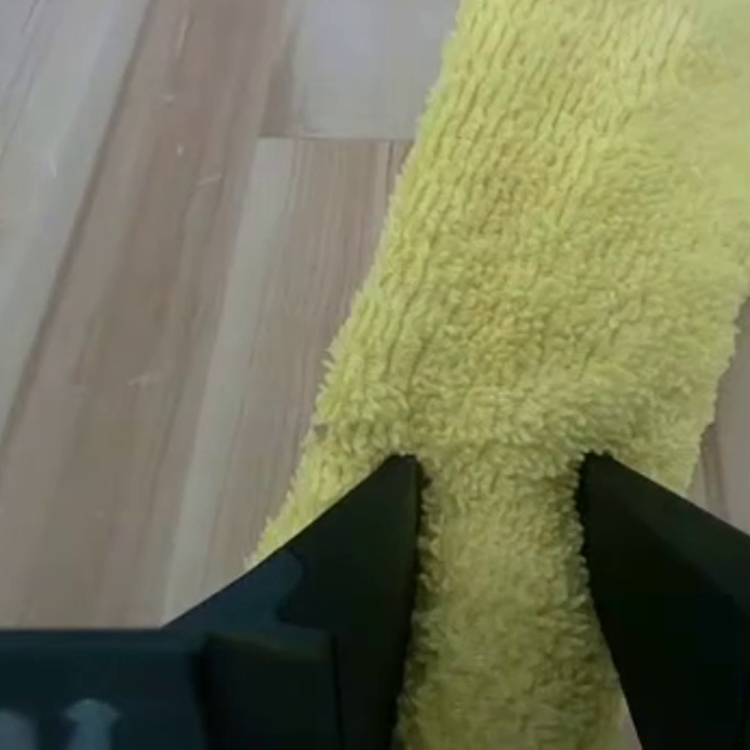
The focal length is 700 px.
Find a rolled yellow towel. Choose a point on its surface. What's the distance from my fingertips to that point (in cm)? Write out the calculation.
Where the fingertips would meet: at (491, 490), depth ≈ 11.0 cm
Rolled yellow towel: at (592, 252), depth ≈ 10.9 cm
Ahead = object depth − fingertip depth = 10.9 − 11.0 = -0.1 cm
Right of the fingertips ≈ 1.6 cm
Down from the fingertips ≈ -3.7 cm
Total distance = √(ahead² + right² + down²) = √((-0.1)² + 1.6² + (-3.7)²) = 4.0 cm
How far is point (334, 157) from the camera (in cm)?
14.5
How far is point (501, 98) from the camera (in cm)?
11.8
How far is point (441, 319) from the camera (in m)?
0.106
